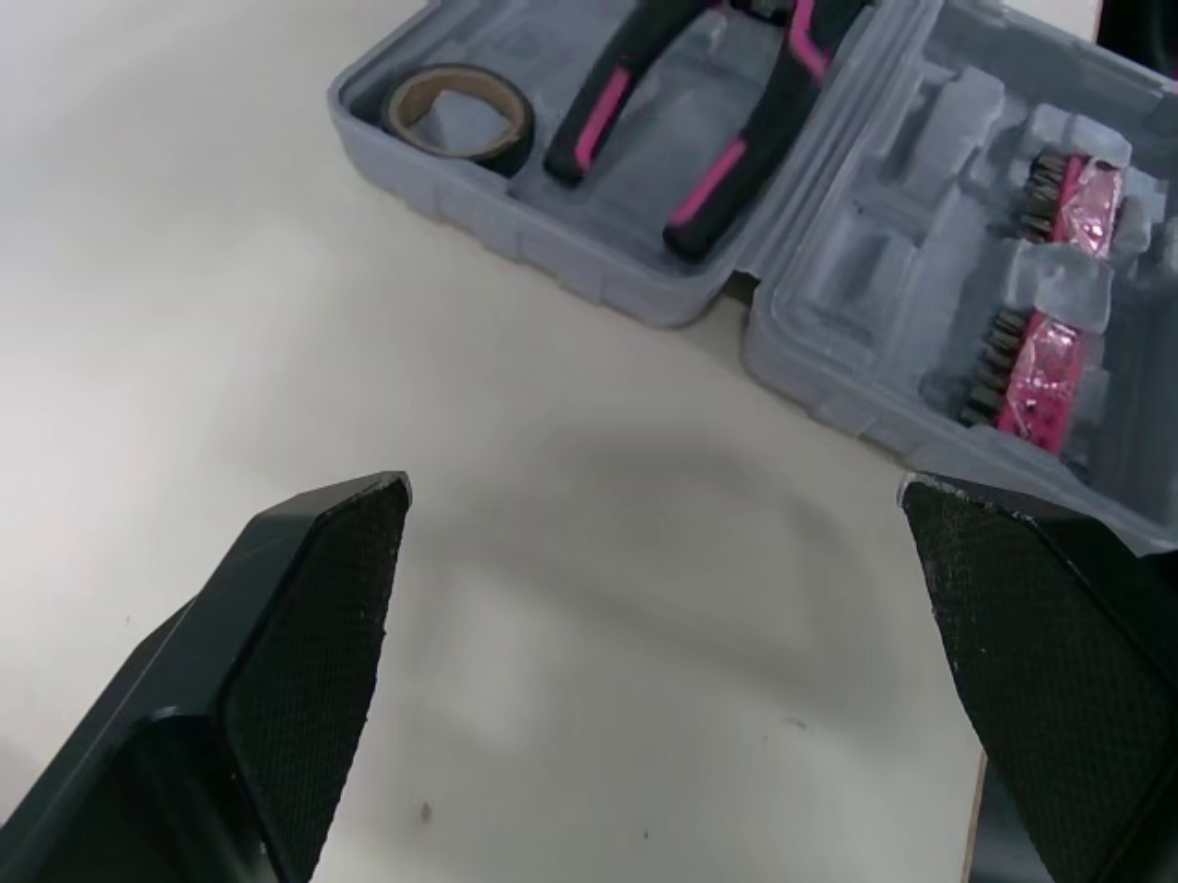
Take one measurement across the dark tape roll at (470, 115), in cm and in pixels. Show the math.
Actual span ≈ 4.3 cm
Endpoints: (390, 92), (533, 133)
Span in the image = √((533 - 390)² + (133 - 92)²) = 149 px
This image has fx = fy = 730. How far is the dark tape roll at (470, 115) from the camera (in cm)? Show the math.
Distance = focal length × actual span / span in the image = 730 × 4.3 / 149 = 21.1 cm
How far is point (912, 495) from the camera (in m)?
0.099
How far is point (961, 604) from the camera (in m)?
0.087
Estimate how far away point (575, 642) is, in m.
0.153
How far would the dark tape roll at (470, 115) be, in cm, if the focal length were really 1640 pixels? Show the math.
Distance = focal length × actual span / span in the image = 1640 × 4.3 / 149 = 47.3 cm
